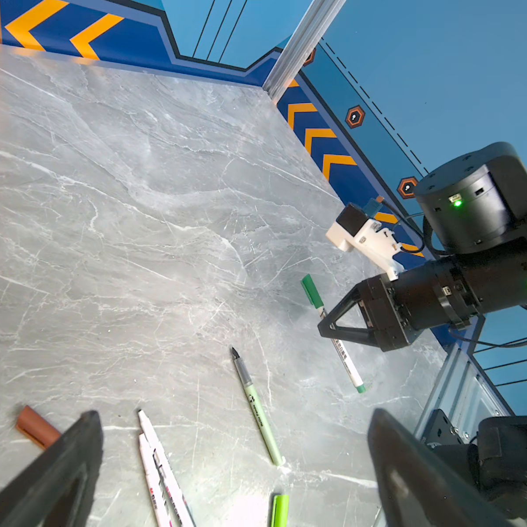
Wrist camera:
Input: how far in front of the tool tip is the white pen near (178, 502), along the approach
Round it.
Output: Still 8 centimeters.
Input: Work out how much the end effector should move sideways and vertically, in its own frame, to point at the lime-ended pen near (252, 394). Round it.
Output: To center the lime-ended pen near (252, 394) on the tool axis, the gripper moves 2 centimeters to the right and 19 centimeters down.
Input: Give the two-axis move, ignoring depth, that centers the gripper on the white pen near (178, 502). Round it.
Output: Go 5 centimeters to the left and 20 centimeters down.
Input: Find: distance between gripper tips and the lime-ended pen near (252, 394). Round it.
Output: Around 26 centimeters, I'd say.
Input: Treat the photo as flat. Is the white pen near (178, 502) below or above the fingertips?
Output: The white pen near (178, 502) appears below the fingertips in the photo.
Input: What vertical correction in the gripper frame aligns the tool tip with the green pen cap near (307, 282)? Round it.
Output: The up/down offset of the green pen cap near (307, 282) from the tool axis, in the gripper's frame, is 14 centimeters down.
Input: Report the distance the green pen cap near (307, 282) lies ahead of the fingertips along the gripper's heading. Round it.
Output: 32 centimeters.
